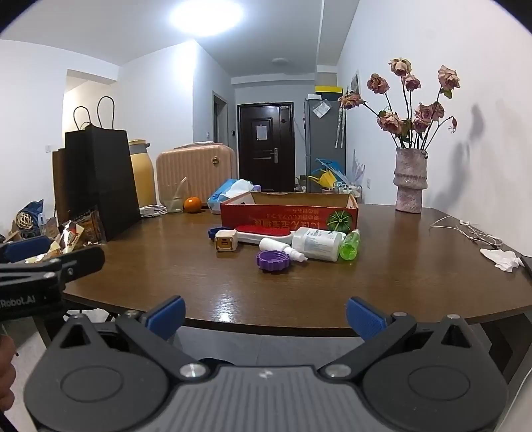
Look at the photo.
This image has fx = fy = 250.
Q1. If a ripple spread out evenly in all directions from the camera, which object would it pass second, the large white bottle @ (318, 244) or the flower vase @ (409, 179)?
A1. The flower vase.

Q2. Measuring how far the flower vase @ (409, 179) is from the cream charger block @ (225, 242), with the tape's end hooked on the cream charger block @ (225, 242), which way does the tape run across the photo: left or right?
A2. Right.

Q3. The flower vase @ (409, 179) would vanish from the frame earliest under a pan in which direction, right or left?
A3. Left.

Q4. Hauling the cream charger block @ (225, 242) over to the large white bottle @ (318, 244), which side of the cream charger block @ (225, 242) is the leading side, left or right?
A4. Right.

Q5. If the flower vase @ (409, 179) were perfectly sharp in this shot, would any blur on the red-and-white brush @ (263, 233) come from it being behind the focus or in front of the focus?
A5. In front of the focus.

